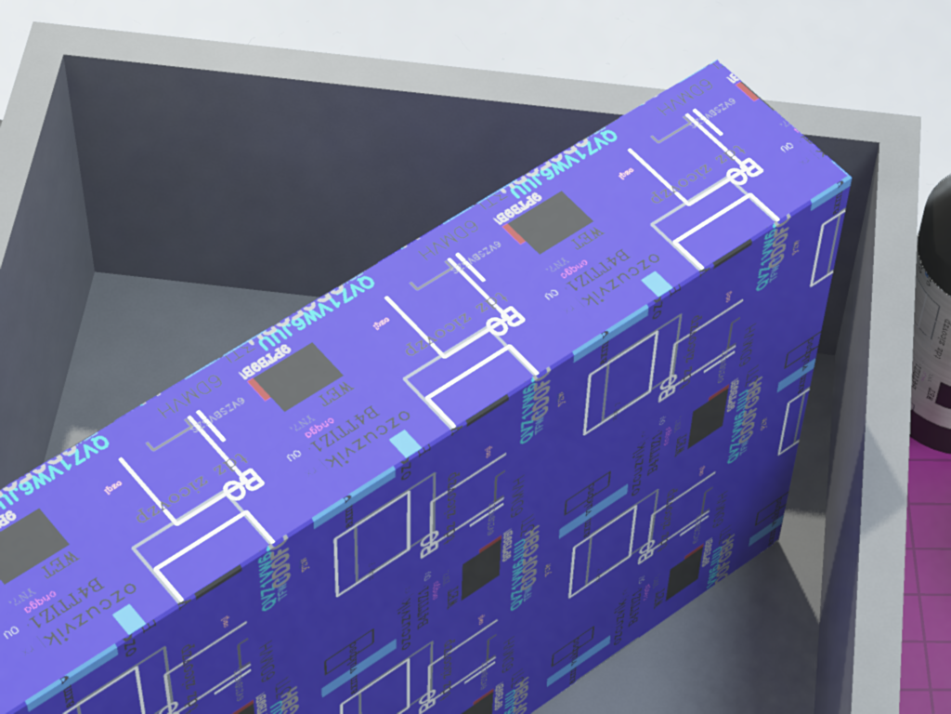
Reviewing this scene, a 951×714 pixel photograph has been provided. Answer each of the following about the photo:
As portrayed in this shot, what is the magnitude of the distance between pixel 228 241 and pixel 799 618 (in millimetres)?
244

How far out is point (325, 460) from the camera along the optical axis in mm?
731

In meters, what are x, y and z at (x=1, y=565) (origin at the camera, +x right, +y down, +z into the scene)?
(-0.122, 0.054, 0.710)

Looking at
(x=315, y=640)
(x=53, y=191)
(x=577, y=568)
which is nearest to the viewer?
(x=315, y=640)

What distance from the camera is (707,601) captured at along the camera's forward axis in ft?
3.067

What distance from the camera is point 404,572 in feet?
2.544

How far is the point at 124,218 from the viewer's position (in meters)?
0.987

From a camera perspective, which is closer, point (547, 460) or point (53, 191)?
point (547, 460)

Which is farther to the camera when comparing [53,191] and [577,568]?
[53,191]

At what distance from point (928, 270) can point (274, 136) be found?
0.226 metres

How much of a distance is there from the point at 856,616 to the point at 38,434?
0.307 metres

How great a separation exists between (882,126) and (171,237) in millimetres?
260

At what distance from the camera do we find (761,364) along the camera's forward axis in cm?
84.1

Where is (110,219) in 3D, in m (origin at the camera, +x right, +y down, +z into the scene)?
(-0.131, -0.049, 0.989)

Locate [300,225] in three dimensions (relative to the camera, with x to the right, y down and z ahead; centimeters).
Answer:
(-6.2, -4.7, 97.8)

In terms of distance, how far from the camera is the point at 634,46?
2158 mm

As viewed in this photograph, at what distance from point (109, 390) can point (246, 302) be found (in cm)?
6.2

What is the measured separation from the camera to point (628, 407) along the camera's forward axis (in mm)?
800

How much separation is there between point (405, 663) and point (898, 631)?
145 mm

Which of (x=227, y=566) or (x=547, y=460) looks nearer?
(x=227, y=566)

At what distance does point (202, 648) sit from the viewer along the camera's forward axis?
727 mm

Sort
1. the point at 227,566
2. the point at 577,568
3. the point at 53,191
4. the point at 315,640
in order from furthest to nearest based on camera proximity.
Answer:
the point at 53,191
the point at 577,568
the point at 315,640
the point at 227,566

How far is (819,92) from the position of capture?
6.999 feet
